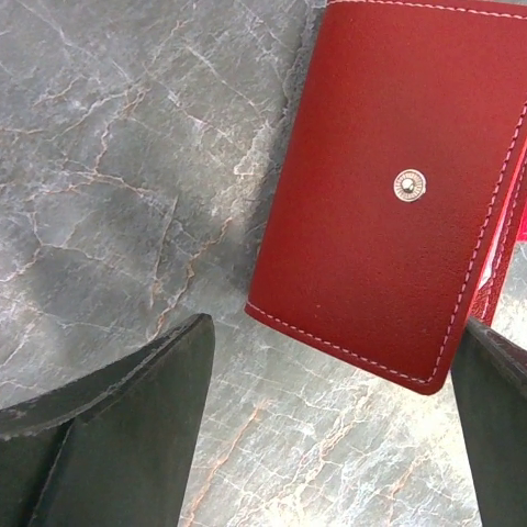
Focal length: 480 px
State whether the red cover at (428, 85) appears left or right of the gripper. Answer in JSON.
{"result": "right"}
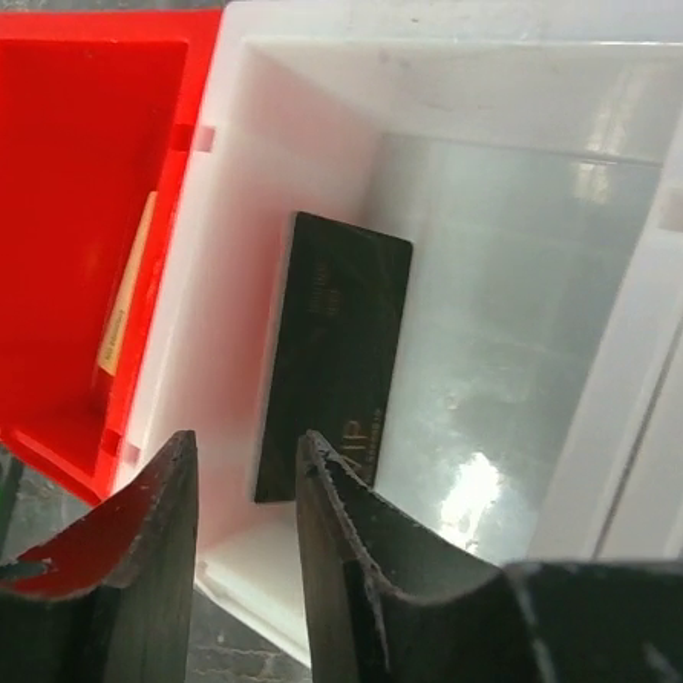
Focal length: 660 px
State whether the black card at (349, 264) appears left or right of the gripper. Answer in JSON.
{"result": "right"}
